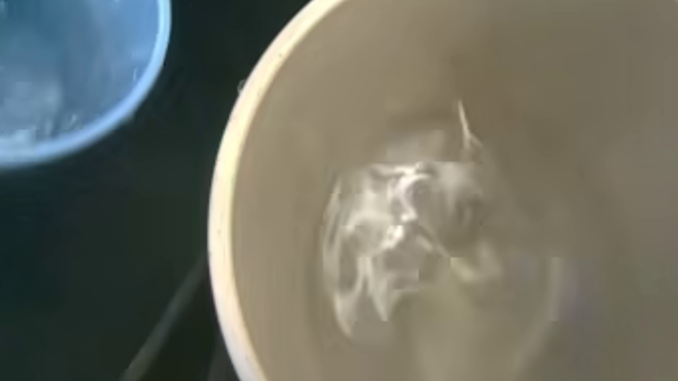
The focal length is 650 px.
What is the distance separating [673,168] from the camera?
0.094m

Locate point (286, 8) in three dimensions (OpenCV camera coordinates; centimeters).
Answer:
(-2.2, -8.1, 30.5)

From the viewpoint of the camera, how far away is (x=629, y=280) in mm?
105

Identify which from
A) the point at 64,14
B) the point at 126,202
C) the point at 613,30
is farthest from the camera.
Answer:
the point at 126,202

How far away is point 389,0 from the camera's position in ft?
0.291

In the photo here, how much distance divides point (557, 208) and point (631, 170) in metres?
0.017

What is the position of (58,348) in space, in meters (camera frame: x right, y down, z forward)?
(-0.099, 0.057, 0.248)

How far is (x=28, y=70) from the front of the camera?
0.811 feet

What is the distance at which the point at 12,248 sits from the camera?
0.808 feet

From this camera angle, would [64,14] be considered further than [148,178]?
No

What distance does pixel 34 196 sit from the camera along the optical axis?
9.89 inches

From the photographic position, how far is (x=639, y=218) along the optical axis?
0.104 metres

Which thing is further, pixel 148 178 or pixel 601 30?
pixel 148 178

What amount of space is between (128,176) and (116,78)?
67mm

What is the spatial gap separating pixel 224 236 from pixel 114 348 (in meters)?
0.203

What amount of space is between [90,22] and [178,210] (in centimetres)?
8.0

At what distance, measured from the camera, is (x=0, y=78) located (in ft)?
0.798

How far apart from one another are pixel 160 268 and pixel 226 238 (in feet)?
0.664

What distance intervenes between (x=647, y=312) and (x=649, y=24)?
46 millimetres

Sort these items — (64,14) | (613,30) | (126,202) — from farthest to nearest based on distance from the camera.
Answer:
(126,202)
(64,14)
(613,30)

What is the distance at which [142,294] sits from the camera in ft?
0.861

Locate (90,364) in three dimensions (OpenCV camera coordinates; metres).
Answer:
(-0.090, 0.065, 0.252)
